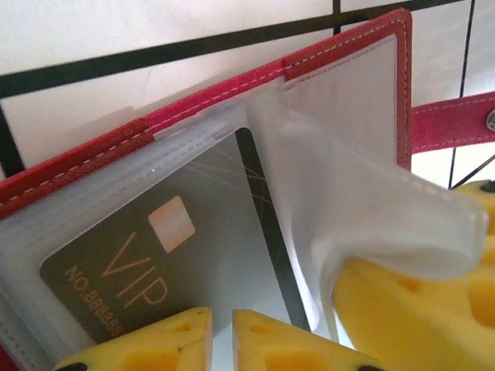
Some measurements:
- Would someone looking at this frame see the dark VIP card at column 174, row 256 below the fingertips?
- no
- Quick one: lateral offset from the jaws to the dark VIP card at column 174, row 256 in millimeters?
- 12 mm left
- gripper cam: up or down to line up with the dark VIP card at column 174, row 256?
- up
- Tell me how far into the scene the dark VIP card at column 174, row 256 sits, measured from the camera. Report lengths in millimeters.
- 90 mm
